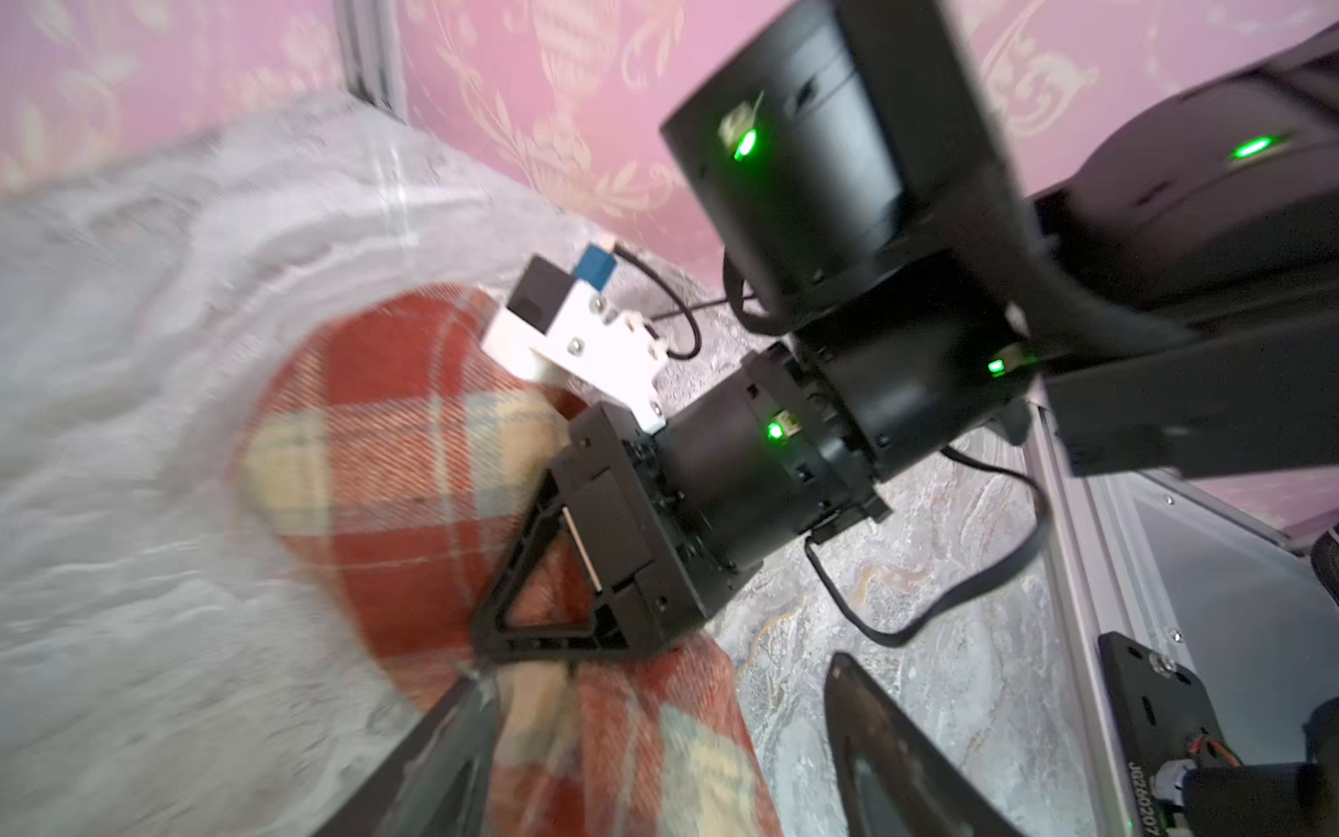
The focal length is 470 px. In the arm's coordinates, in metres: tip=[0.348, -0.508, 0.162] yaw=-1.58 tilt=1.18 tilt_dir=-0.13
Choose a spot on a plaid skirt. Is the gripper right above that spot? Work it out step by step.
Plaid skirt: at (379, 434)
Spot straight below the gripper: (610, 721)
Gap right in the image ≈ -0.090 m
Gap up in the image ≈ 0.080 m
Image right, in the arm's axes = (cos(yaw), sin(yaw)) = (cos(-1.58), sin(-1.58)) = (-0.009, -1.000)
Image up, in the arm's axes = (-sin(yaw), cos(yaw)) = (1.000, -0.009)
Move = gap right × image right + gap up × image up = -0.090 × (-0.009, -1.000) + 0.080 × (1.000, -0.009) = (0.081, 0.089) m
Target = tip + move = (0.348, -0.508) + (0.081, 0.089) = (0.429, -0.419) m
Length of the move = √(0.081² + 0.089²) = 0.120 m
Lined up (within 0.02 m)? 0.120 ≥ 0.02, so no
